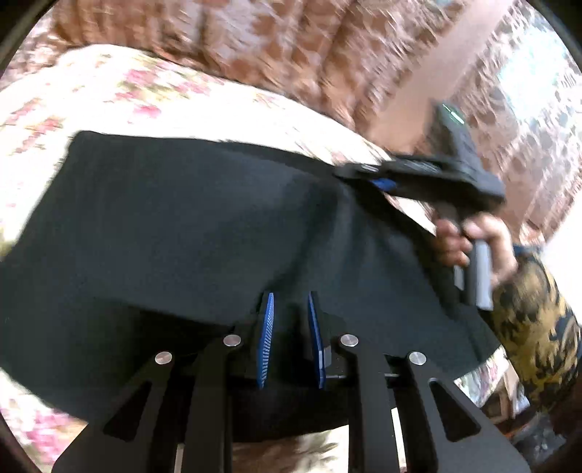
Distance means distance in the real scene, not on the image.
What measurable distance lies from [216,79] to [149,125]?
0.227 m

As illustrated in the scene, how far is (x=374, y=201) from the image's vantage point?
226mm

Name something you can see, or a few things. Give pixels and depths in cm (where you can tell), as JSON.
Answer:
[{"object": "floral bedspread", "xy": [120, 84]}, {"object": "black pants", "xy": [175, 226], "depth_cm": 12.8}, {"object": "patterned sleeve", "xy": [535, 328]}]

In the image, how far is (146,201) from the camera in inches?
5.02

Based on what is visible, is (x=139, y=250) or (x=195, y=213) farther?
(x=195, y=213)

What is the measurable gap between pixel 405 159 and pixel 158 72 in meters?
0.398

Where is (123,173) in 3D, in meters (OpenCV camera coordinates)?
(-0.127, -0.053, 0.129)

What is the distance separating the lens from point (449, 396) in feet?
0.150

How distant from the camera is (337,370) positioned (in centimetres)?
6.9

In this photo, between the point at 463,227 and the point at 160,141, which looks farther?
the point at 463,227

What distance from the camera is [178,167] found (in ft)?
0.486

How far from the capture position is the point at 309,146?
30.0cm

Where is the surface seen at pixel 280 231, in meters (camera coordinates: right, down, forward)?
(-0.008, -0.008, 0.158)

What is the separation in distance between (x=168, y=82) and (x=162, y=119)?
0.429 ft

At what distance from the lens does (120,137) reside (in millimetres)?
143

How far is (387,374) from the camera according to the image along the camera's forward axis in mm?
63

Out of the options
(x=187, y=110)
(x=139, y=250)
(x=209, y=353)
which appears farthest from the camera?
(x=187, y=110)

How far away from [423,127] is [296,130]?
0.313 m
